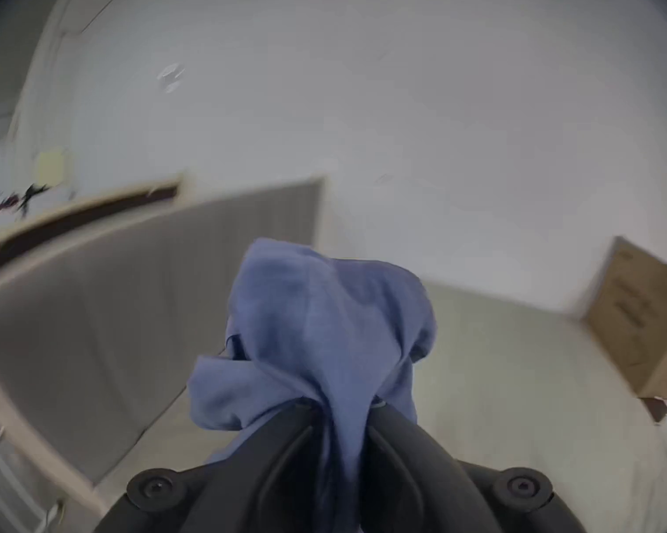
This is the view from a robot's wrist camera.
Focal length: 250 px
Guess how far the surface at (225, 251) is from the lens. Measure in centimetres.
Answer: about 54.7 centimetres
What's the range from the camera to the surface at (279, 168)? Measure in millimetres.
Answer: about 1121 millimetres
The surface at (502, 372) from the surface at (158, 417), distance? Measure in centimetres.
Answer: about 87.4 centimetres
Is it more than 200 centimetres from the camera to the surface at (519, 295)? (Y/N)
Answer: N
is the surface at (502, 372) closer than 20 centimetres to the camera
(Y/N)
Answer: N
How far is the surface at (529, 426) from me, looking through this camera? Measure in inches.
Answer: about 15.1 inches
